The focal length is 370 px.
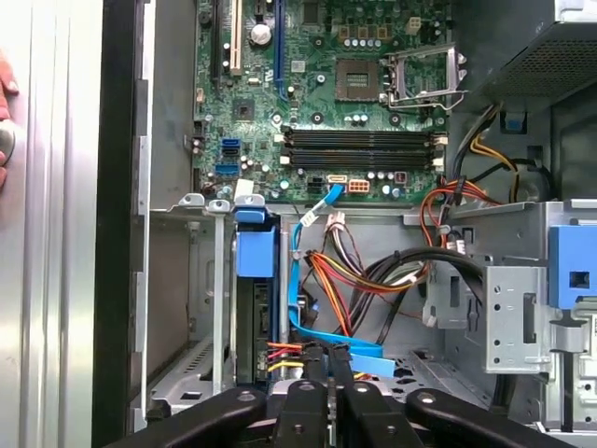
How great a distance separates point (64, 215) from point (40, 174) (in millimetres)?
50

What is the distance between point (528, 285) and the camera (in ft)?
0.69

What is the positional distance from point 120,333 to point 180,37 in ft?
0.86

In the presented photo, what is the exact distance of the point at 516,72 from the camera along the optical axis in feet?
0.93

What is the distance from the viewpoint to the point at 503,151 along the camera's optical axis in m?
0.37

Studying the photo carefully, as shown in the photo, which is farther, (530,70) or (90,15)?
(90,15)

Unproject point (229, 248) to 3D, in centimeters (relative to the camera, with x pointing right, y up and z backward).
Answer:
(-4.3, -1.2, -22.7)

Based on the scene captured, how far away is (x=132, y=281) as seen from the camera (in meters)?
0.20

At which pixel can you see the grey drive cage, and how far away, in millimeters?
(219, 302), 219 millimeters

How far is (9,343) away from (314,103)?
397mm

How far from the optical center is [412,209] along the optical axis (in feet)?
1.21

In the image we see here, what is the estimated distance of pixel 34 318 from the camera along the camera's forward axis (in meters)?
0.38

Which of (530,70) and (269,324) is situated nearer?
(269,324)

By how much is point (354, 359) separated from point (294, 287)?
0.12 m

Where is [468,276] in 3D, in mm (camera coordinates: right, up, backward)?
(124, -35, -267)

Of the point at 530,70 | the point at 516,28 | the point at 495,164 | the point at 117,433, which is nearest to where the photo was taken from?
the point at 117,433

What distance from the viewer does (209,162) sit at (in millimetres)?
361

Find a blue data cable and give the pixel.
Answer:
(327,337)

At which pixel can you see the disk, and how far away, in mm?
(254, 322), 220 mm

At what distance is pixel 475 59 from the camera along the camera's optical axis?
32.0 centimetres
